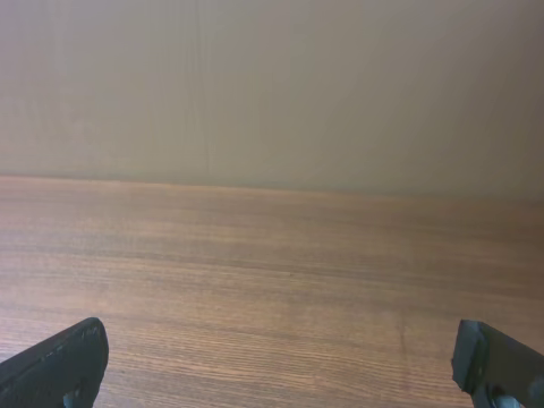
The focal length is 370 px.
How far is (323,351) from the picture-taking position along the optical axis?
32.3 centimetres

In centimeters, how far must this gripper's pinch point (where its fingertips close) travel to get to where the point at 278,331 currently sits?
26.6

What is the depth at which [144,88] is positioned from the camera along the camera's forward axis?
24.34 inches

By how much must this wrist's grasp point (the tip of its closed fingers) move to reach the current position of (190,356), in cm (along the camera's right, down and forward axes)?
(-7.4, 9.9, 22.9)

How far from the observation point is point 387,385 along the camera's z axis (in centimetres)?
29.0

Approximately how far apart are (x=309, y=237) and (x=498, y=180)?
0.351 metres

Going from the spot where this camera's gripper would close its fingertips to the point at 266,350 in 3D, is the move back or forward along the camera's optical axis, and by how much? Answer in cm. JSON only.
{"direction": "forward", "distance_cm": 23.1}

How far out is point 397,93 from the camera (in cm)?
56.3

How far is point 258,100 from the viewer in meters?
0.599

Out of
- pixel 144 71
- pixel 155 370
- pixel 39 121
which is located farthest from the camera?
pixel 39 121

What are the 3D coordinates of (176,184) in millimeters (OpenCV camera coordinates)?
(-172, -36, 673)

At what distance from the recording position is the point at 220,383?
29.8 cm

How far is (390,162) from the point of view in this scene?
0.611 meters

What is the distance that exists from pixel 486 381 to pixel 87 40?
690mm

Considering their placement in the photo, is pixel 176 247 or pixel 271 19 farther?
pixel 271 19

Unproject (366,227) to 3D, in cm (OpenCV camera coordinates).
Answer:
(13.6, 3.3, 52.0)

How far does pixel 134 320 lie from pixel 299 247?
0.212m

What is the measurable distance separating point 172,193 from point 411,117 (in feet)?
1.361

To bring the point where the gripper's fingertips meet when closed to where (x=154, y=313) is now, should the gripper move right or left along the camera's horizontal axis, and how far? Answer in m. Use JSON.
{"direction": "left", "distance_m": 0.120}

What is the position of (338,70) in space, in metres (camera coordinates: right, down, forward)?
(0.103, -0.206, 0.562)

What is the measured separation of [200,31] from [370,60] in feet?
0.866

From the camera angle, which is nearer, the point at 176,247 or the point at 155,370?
the point at 155,370

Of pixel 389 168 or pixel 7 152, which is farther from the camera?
pixel 7 152

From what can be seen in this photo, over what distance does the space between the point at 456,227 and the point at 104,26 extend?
617 millimetres

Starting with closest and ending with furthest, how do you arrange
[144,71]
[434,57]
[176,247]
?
[176,247] → [434,57] → [144,71]

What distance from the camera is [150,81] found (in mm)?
611

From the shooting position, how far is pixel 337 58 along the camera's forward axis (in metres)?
0.555
